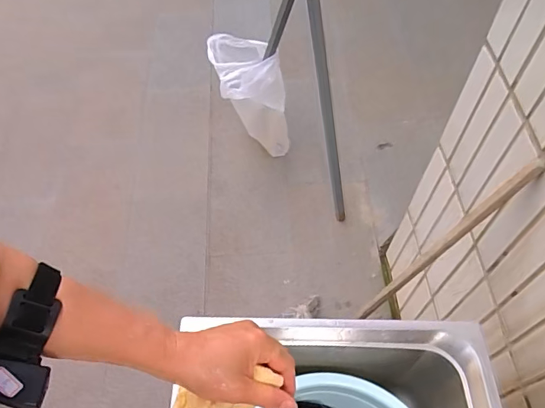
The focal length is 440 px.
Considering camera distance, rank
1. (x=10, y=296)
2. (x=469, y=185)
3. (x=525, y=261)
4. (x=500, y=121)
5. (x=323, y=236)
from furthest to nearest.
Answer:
(x=323, y=236)
(x=469, y=185)
(x=500, y=121)
(x=525, y=261)
(x=10, y=296)

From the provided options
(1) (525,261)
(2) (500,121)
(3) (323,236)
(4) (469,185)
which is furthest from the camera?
(3) (323,236)

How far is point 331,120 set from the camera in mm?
1881

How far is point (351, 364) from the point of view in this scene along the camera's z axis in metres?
0.695

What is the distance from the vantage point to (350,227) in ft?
5.317

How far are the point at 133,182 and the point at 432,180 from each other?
112.1 cm

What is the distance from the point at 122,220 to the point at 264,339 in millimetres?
1333

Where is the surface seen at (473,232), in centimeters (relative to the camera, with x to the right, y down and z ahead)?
(38.8, 6.0, 89.0)

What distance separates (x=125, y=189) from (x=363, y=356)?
4.272ft

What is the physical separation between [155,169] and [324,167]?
0.678 meters

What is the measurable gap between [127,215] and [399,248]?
0.970 meters

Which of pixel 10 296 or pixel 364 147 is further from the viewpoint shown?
pixel 364 147

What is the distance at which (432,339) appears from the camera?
62.4 centimetres

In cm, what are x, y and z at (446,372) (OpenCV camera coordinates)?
(25.7, 25.2, 65.3)

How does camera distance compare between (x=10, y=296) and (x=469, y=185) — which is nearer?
(x=10, y=296)

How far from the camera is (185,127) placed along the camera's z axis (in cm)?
196.7

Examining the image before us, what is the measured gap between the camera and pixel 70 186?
169.7cm

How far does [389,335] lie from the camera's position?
63.6 centimetres

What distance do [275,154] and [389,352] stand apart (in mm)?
1241

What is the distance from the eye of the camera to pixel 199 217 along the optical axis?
166.8 centimetres

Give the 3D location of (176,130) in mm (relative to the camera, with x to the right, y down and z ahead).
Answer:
(-424, -313, 1954)

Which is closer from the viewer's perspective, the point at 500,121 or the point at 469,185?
the point at 500,121

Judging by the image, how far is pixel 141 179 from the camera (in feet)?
5.801
